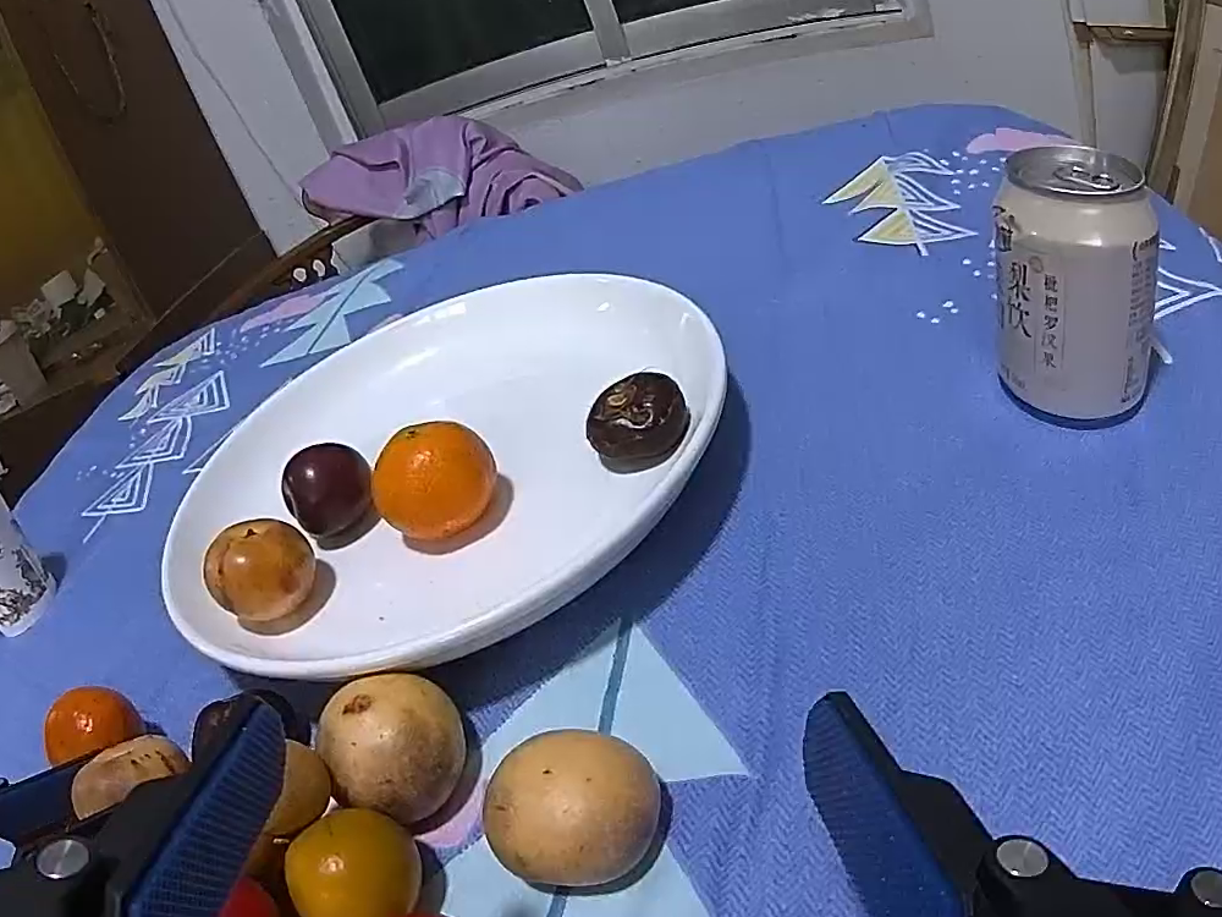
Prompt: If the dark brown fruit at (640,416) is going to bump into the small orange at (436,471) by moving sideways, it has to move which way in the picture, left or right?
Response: left

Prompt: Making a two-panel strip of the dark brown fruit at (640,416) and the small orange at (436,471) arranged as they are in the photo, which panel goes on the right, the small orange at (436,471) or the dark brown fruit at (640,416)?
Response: the dark brown fruit

